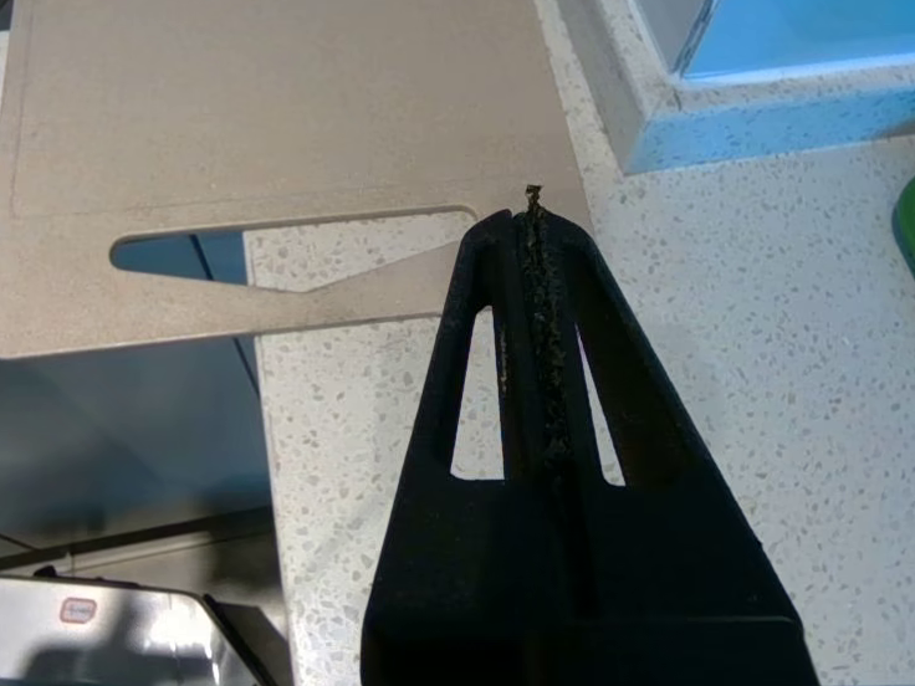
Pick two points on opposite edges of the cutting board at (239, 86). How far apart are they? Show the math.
True size ≈ 23.5 cm
Edges: (4, 86), (556, 86)
Size in pixels = 556 - 4 = 552 px
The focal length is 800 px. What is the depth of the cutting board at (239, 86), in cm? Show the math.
Distance from the camera = focal length · true size / size in pixels = 800 · 23.5 / 552 = 34.1 cm
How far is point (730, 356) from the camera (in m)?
0.302
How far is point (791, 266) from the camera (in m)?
0.324
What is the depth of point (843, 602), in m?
0.260
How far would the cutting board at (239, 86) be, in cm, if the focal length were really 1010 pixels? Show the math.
Distance from the camera = focal length · true size / size in pixels = 1010 · 23.5 / 552 = 43.0 cm
